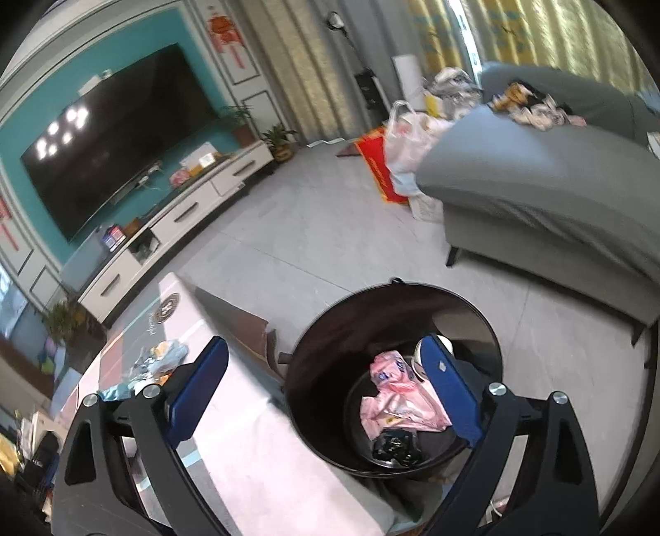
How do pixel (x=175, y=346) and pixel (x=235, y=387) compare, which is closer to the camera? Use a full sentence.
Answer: For pixel (x=175, y=346) versus pixel (x=235, y=387), closer to the camera is pixel (x=235, y=387).
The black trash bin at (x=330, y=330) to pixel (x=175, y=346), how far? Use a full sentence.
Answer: The Euclidean distance from the black trash bin at (x=330, y=330) to pixel (x=175, y=346) measures 9.7 inches.
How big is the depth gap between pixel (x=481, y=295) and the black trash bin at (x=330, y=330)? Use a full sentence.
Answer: From the viewpoint, pixel (x=481, y=295) is farther than the black trash bin at (x=330, y=330) by approximately 14.2 inches.
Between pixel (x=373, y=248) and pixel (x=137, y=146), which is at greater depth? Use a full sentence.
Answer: Of pixel (x=373, y=248) and pixel (x=137, y=146), the more distant from the viewpoint is pixel (x=137, y=146).
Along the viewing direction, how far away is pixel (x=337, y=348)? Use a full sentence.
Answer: Seen from the camera, pixel (x=337, y=348) lies at a depth of 12.9 inches.
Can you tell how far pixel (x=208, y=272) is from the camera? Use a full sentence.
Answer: Measured from the camera, pixel (x=208, y=272) is 53.6 inches away.
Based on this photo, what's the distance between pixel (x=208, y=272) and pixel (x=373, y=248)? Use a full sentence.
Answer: Measured in 3D, the distance from pixel (x=208, y=272) to pixel (x=373, y=248) is 37.4 inches.
